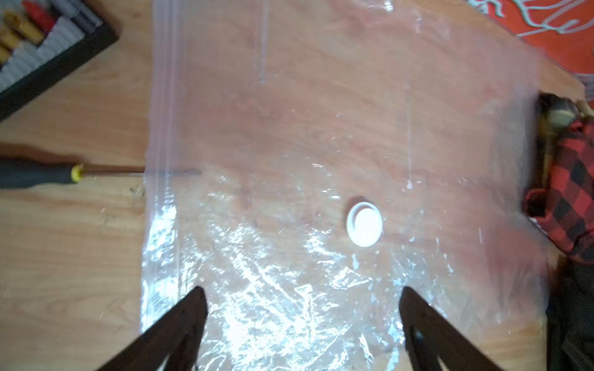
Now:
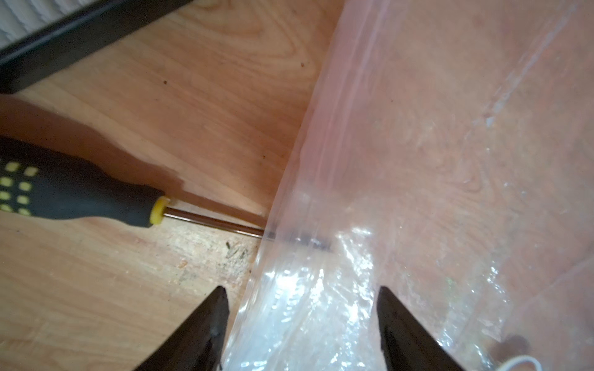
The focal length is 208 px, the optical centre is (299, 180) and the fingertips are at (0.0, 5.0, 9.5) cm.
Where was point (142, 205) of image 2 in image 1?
[64, 171]
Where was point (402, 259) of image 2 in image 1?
[252, 168]
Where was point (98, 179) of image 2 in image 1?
[32, 164]
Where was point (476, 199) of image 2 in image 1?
[279, 122]
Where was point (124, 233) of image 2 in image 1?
[59, 201]
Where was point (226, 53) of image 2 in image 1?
[100, 88]
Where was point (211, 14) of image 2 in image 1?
[86, 73]
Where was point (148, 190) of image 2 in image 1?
[66, 164]
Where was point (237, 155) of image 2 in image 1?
[122, 137]
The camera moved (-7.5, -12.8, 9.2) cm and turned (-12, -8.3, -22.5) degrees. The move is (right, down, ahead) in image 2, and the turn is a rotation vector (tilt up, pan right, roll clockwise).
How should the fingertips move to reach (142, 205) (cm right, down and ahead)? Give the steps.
Same point in image 1: (64, 171)
Lens distortion: small
With the camera's turn undone = (64, 171) rotated by (12, 8.3, 22.5) degrees = (136, 52)
Parallax in y = 52 - 205 = -153 px
Pixels from centre = 52 - 180 = -128 px
Depth = (focal length * move down - pixels from centre * move ahead) / parallax = (208 * (-12.8) - (-128) * 9.2) / (-153) = (-2662.4 - (-1177.6)) / (-153) = -1484.8 / (-153) = 9.7 cm
Right of the camera = (x - centre x) * depth / focal length = (142 - 299) * 9.7 / 208 = -7.3 cm
Down from the camera = (y - centre y) * depth / focal length = (205 - 180) * 9.7 / 208 = 1.2 cm
From the fingertips = (right, down, depth) - fingertips = (-7.3, 1.2, 9.7) - (0.0, 5.0, 9.5) = (-7.3, -3.8, 0.2) cm
Between the fingers? no
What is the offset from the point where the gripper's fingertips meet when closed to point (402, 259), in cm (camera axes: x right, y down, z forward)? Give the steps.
Same point in image 1: (252, 168)
Lens distortion: small
With the camera's turn undone = (252, 168) rotated by (12, 8.3, 22.5) degrees = (298, 113)
Parallax in y = 113 - 259 = -146 px
Pixels from centre = 113 - 180 = -67 px
Depth = (focal length * move down - pixels from centre * move ahead) / parallax = (208 * (-12.8) - (-67) * 9.2) / (-146) = (-2662.4 - (-616.4)) / (-146) = -2046 / (-146) = 14.0 cm
Right of the camera ~ 6.9 cm
Down from the camera ~ 5.0 cm
From the fingertips = (right, down, depth) - fingertips = (6.9, 5.0, 14.0) - (0.0, 5.0, 9.5) = (6.9, 0.0, 4.5) cm
Between the fingers? no
